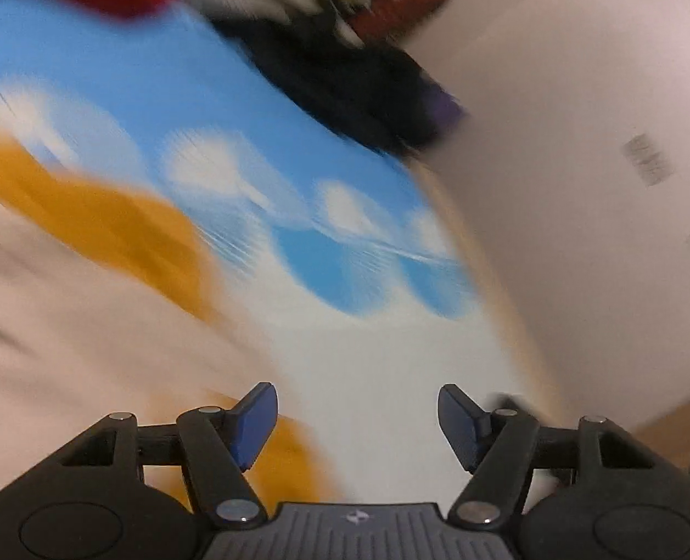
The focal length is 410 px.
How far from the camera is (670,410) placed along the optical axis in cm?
89.6

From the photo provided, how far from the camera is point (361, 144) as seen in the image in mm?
1002

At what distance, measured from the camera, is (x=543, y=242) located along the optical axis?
3.988ft

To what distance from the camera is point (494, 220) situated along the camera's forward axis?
1333mm

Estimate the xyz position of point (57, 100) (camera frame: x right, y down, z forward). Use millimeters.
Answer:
(-363, -227, 381)

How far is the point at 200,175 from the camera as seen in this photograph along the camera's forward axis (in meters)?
0.505

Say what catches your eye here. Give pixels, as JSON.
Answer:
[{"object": "beige garment", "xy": [43, 321]}]

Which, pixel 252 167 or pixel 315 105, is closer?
pixel 252 167

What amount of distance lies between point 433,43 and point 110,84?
4.236ft

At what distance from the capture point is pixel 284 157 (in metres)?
0.692

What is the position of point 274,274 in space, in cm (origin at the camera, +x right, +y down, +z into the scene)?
(-8.8, -0.7, 50.3)

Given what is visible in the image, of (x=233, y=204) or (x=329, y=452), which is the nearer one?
(x=329, y=452)

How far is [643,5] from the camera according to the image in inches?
36.80

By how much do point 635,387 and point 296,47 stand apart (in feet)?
4.419

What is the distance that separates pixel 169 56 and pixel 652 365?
4.737 ft

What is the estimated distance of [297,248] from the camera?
1.863ft

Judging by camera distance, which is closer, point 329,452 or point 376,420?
point 329,452

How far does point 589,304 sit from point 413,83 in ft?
2.739
